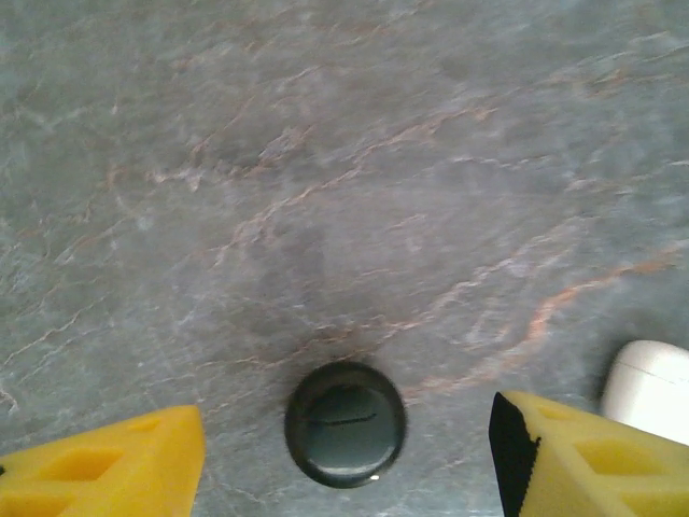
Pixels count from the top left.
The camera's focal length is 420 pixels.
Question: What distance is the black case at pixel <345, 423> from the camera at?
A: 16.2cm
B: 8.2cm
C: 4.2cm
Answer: A

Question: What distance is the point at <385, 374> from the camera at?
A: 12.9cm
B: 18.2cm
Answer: B

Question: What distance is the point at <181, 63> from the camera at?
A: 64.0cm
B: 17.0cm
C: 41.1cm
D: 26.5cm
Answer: B

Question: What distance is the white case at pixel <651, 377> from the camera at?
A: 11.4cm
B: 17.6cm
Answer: B

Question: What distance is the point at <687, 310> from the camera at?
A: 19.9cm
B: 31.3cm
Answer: A

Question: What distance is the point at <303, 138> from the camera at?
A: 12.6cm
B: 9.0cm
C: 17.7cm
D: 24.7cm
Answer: C

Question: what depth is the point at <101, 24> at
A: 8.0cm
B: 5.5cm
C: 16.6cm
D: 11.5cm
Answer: C

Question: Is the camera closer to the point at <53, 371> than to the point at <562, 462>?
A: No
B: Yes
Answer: A

